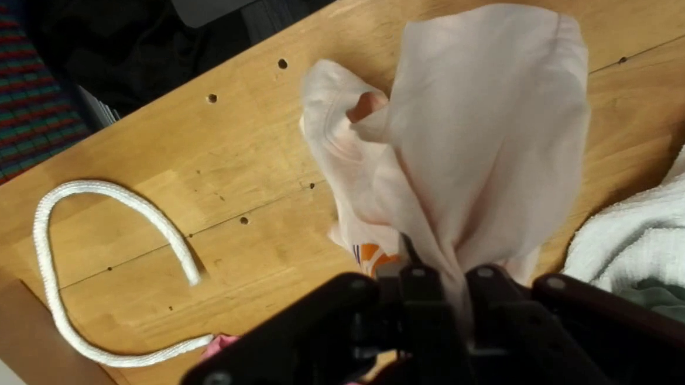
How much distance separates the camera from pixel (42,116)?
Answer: about 116.4 cm
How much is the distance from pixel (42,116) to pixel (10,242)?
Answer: about 78.1 cm
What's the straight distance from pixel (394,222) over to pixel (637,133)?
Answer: about 32.0 cm
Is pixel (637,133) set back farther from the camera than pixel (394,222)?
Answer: yes
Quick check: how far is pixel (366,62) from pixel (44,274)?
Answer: about 47.4 cm
